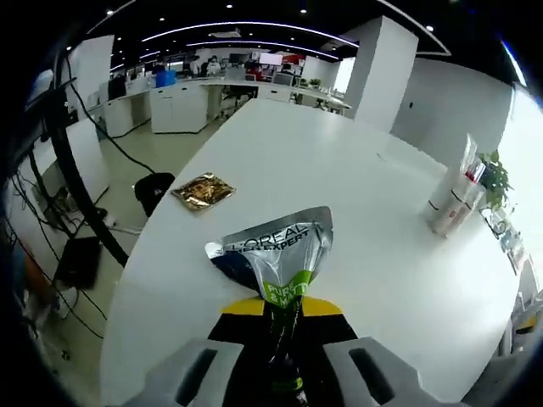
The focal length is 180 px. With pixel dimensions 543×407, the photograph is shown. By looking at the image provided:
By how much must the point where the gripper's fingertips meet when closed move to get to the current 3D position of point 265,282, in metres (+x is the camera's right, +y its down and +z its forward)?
(-0.006, -0.010, -0.024)

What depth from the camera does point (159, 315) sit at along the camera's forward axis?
0.093 meters

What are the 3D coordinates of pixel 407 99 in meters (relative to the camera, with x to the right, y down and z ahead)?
(2.378, -2.132, 2.186)

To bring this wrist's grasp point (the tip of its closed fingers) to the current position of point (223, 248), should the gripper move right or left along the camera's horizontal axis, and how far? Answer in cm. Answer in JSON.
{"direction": "left", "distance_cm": 3.8}

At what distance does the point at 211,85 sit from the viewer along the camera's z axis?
2.006 meters

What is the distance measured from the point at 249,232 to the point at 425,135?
10.937 ft

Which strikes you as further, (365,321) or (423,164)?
(423,164)

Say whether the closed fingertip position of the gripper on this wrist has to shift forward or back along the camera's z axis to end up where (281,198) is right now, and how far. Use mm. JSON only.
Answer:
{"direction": "forward", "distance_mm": 92}

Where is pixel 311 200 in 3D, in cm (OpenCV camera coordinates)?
(4.0, -1.7, 22.5)

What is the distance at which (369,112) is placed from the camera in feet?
6.828

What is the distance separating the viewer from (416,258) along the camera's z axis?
0.606 ft

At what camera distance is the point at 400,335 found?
110 mm

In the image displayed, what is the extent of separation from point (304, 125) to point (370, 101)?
2.337m

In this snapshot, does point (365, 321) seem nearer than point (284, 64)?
Yes

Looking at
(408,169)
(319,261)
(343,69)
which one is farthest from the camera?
(343,69)

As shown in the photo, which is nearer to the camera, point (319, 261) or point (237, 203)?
point (319, 261)

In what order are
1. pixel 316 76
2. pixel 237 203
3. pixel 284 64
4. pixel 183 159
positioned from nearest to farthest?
pixel 237 203, pixel 183 159, pixel 284 64, pixel 316 76

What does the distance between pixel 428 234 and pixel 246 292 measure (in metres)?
0.297

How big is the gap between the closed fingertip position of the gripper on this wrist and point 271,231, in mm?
38

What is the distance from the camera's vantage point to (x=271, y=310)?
9.0cm

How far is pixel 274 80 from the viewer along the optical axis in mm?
2953

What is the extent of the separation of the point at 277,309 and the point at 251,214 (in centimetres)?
11.4

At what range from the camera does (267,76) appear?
10.755ft

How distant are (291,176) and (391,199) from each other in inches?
7.31

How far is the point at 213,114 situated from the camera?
2.491 m

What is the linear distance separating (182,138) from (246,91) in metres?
1.581

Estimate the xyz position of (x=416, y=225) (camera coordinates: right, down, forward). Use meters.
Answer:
(0.228, 0.020, 0.237)
